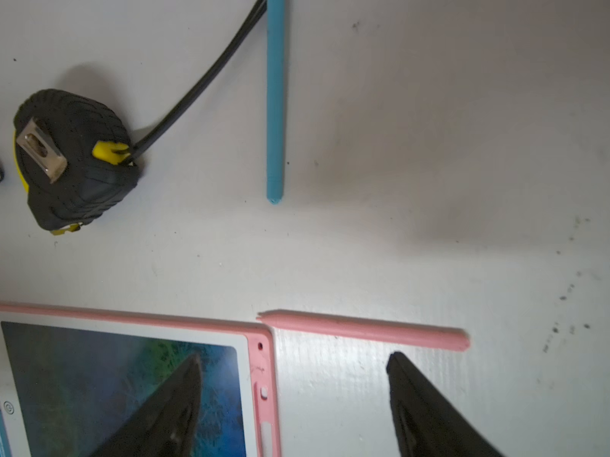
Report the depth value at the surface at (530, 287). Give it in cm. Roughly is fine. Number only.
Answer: 13
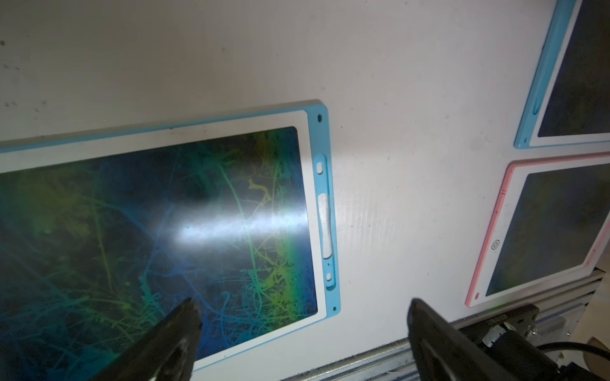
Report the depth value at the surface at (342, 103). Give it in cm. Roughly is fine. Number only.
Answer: 15
